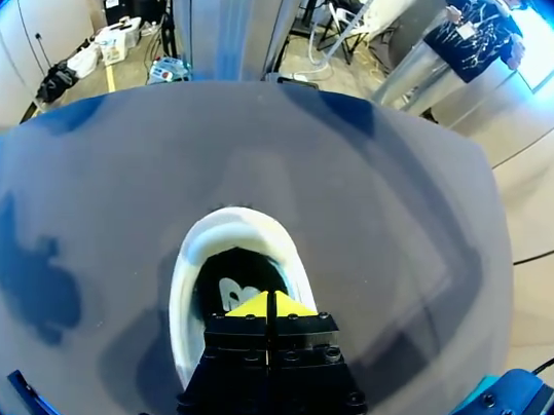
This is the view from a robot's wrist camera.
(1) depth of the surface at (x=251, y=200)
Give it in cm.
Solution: 22.0 centimeters.
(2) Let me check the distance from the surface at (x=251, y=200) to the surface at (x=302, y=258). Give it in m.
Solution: 0.078 meters.
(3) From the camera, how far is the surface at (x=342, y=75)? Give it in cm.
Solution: 160.0 centimeters.
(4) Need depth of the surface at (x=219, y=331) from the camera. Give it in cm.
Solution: 7.4 centimeters.
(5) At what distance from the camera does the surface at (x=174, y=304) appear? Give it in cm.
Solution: 10.0 centimeters.
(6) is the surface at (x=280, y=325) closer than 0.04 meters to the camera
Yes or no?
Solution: No.
